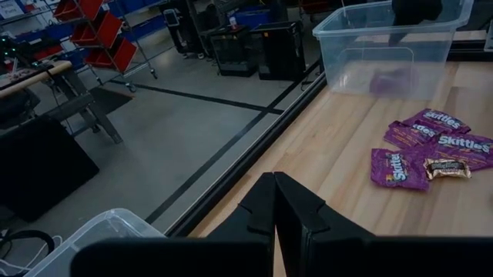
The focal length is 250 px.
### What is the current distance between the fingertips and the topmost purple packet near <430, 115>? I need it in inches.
17.5 in

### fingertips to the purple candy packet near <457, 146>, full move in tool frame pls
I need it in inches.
right: 11.8 in, down: 3.0 in, forward: 9.6 in

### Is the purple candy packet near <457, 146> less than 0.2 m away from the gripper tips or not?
no

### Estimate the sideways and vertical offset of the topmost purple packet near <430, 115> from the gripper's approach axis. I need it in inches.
right: 11.9 in, down: 2.0 in

